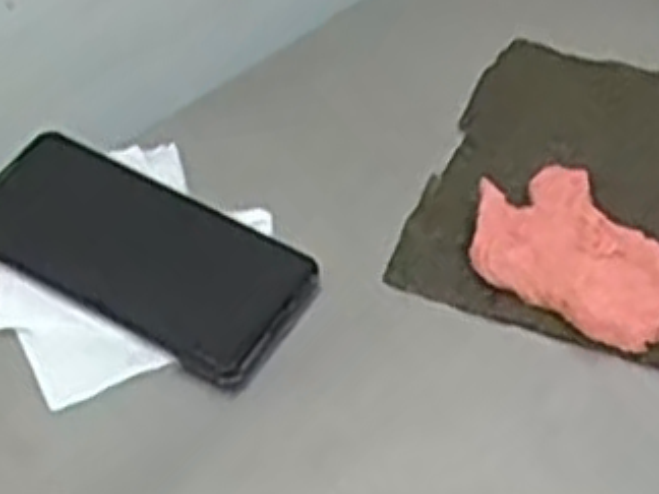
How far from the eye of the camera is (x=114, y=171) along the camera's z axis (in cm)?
63.6

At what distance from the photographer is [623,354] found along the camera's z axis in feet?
1.86

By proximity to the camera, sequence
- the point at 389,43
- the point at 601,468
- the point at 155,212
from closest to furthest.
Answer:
1. the point at 601,468
2. the point at 155,212
3. the point at 389,43

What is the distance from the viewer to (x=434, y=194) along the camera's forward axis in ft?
2.08

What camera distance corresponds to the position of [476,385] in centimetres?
56.1

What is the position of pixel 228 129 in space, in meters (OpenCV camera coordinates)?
(-0.051, -0.060, 0.662)

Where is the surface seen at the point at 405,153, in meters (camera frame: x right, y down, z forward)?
(0.039, -0.048, 0.655)

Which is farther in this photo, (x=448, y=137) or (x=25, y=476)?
(x=448, y=137)

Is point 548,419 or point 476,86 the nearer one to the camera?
point 548,419

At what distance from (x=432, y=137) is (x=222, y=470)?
8.44 inches

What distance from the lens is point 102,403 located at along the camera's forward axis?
0.56m

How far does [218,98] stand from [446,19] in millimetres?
148

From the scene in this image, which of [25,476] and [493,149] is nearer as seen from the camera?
[25,476]

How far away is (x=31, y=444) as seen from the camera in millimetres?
549

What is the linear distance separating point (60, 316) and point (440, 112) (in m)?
0.23

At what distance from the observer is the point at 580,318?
572mm

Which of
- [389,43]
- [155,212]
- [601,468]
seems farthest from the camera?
[389,43]

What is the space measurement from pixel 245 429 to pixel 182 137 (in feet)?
0.57

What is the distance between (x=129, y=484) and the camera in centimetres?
54.0

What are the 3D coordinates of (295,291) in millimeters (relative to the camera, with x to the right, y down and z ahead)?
(-16, 21, 599)

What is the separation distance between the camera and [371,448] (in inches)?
21.67

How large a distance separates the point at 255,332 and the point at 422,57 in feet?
0.69

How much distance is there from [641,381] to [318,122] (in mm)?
221
